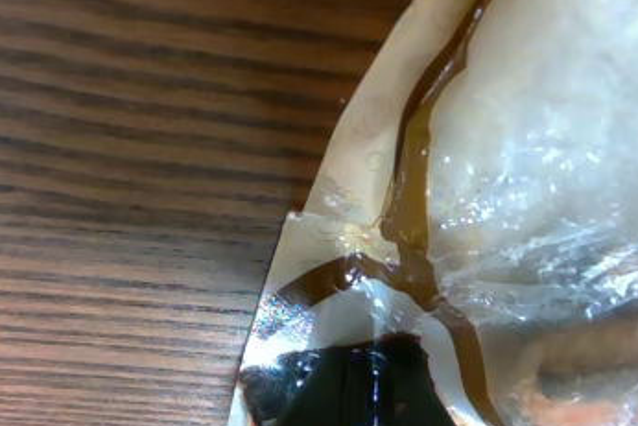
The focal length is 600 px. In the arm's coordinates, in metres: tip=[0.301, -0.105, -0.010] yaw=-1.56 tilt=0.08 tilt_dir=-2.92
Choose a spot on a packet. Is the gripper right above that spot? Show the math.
Packet: pixel (629, 200)
Spot straight below the gripper: (360, 377)
Error right in the image ≈ 0.034 m
Error up in the image ≈ 0.034 m
Image right, in the arm's axes = (cos(yaw), sin(yaw)) = (cos(-1.56), sin(-1.56)) = (0.011, -1.000)
Image up, in the arm's axes = (-sin(yaw), cos(yaw)) = (1.000, 0.011)
Move = error right × image right + error up × image up = 0.034 × (0.011, -1.000) + 0.034 × (1.000, 0.011) = (0.034, -0.034) m
Goal = tip + move = (0.301, -0.105) + (0.034, -0.034) = (0.335, -0.139) m
Length of the move = √(0.034² + (-0.034)²) = 0.048 m
Lined up (within 0.02 m)? 0.048 ≥ 0.02, so no
